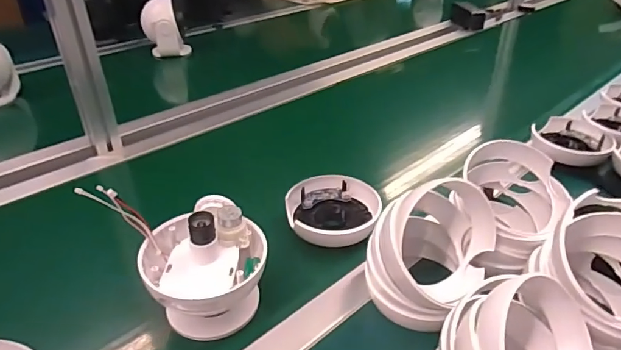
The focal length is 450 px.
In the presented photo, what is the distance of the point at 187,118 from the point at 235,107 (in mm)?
137

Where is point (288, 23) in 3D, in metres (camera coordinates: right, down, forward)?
(-0.092, -0.639, 1.892)

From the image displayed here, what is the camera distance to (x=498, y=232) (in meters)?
0.458

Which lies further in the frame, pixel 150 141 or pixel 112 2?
pixel 112 2

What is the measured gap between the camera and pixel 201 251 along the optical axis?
1.401ft

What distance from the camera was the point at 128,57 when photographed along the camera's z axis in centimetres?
115.5

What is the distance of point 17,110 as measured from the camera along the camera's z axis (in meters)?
0.979

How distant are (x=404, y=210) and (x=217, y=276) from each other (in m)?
0.184

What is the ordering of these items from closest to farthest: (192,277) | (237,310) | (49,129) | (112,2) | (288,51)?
(192,277), (237,310), (49,129), (112,2), (288,51)

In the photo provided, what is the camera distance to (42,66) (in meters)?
1.070

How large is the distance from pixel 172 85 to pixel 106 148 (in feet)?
1.606

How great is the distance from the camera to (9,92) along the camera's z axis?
3.185 feet

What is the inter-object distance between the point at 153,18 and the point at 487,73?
1232mm

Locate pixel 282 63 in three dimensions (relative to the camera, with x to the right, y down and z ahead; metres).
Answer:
(-0.124, -0.503, 2.032)

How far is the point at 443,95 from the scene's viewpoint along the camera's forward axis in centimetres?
173.4

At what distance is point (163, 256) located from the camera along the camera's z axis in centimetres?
44.7

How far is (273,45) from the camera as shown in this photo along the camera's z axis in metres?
1.960

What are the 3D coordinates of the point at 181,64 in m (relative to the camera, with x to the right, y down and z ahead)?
(-0.340, -0.291, 1.191)

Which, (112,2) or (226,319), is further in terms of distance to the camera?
(112,2)

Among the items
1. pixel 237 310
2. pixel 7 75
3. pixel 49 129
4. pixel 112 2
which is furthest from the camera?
pixel 112 2

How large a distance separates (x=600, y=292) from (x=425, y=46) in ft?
3.315

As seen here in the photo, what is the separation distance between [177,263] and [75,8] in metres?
0.427
